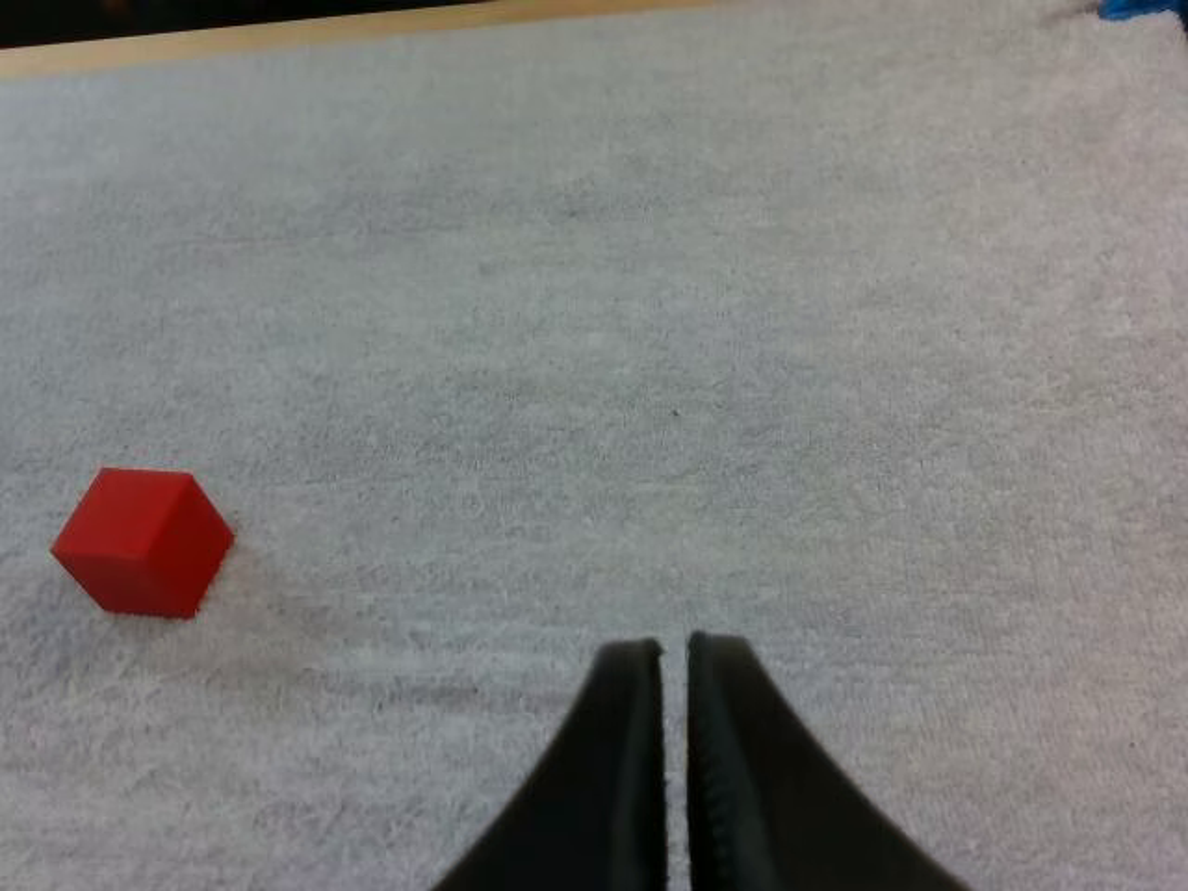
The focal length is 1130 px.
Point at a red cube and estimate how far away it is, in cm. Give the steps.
Pixel: (142, 542)
Opposite edges: (109, 609), (177, 473)
Span in the image = sqrt((177 - 109)^2 + (609 - 473)^2) = 152 px
True span: about 5.7 cm
Depth = focal length * true span / span in the image = 1130 * 5.7 / 152 = 42.4 cm
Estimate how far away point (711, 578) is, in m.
0.390
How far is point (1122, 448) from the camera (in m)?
0.399
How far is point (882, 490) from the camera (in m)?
0.404
